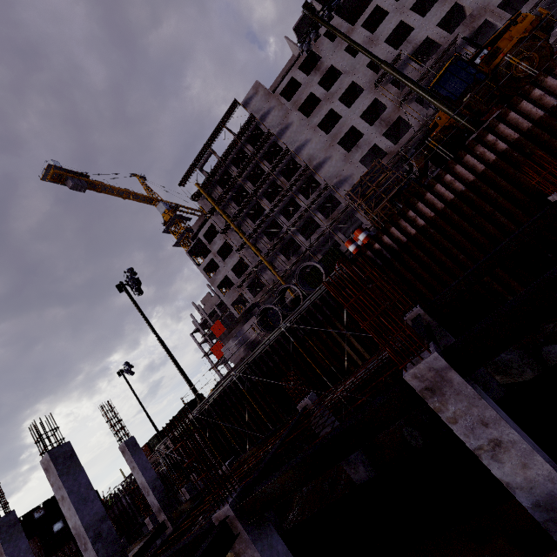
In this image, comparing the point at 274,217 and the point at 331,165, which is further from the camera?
the point at 274,217

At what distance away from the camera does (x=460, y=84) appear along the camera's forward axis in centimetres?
2992

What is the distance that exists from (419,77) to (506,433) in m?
41.5

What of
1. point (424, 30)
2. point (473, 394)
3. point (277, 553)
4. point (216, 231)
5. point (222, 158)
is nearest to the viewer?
point (473, 394)

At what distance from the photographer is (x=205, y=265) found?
4706 cm

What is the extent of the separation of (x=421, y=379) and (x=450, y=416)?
60 centimetres

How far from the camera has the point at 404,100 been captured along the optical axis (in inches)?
1308

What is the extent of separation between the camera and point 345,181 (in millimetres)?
36906

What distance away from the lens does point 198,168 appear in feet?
153

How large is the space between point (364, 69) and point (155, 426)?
50.5 m

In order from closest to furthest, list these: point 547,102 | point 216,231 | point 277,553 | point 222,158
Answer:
point 277,553 → point 547,102 → point 222,158 → point 216,231

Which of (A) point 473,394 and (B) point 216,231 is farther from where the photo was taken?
(B) point 216,231

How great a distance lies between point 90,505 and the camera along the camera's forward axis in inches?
314

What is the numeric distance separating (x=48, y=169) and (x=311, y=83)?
44.2 m

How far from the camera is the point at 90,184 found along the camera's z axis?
5266cm

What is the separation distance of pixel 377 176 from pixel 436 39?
31873mm

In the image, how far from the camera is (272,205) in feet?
130

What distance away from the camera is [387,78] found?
113 feet

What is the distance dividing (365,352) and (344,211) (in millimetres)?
26519

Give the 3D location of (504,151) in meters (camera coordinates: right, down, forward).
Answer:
(9.01, -5.05, 11.11)

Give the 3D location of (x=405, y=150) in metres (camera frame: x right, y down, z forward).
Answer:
(15.42, -15.63, 33.91)

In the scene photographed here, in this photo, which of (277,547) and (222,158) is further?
(222,158)

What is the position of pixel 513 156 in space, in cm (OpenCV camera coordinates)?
(927, -481, 1096)
